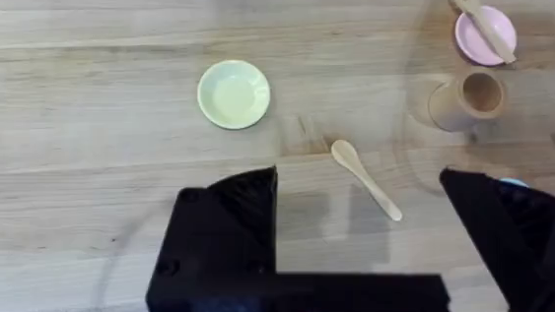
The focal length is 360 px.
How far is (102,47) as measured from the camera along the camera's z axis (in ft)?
1.317

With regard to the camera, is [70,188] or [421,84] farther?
[421,84]

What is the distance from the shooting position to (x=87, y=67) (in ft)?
1.299

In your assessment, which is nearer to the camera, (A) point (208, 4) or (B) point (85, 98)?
(B) point (85, 98)

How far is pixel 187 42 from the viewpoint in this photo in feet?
1.354

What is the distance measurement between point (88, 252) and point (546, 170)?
0.524 meters

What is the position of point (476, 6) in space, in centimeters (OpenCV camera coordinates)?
(24.6, -18.5, 44.0)

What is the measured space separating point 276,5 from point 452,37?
8.87 inches

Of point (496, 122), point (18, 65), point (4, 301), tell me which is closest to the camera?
point (4, 301)

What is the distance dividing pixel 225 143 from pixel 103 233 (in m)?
0.155

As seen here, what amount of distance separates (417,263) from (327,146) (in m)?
0.162

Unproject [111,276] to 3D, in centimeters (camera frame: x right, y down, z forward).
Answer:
(-16.5, 12.0, 36.1)

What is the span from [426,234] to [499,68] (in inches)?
9.18

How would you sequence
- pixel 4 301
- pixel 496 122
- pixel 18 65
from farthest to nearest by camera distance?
pixel 496 122, pixel 18 65, pixel 4 301

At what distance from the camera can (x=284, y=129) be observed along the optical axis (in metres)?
0.406

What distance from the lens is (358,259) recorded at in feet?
1.275

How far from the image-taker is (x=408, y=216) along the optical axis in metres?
0.403

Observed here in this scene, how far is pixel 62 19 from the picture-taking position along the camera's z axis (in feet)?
1.321

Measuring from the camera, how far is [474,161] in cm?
42.3

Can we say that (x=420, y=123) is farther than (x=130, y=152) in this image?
Yes

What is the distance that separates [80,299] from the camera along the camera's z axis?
1.163 feet

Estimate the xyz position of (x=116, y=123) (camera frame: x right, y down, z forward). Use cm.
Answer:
(-17.4, -3.5, 38.8)

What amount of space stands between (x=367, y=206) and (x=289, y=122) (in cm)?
12.8
